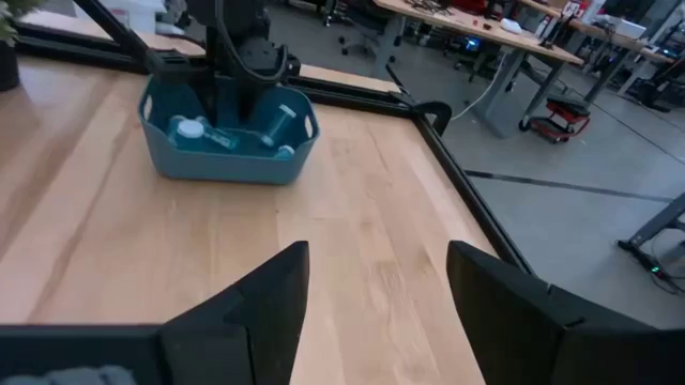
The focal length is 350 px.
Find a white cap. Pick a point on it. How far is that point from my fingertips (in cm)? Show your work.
Where the fingertips would meet: at (377, 253), depth ≈ 10.9 cm
White cap: at (191, 128), depth ≈ 40.1 cm
Forward = object depth − fingertip depth = 40.1 − 10.9 = 29.2 cm
Right of the fingertips ≈ -18.8 cm
Down from the fingertips ≈ -9.5 cm
Total distance = √(forward² + right² + down²) = √(29.2² + (-18.8)² + (-9.5)²) = 36.0 cm
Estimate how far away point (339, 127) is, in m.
0.620
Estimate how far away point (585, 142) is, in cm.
362.6
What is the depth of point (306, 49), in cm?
325.8
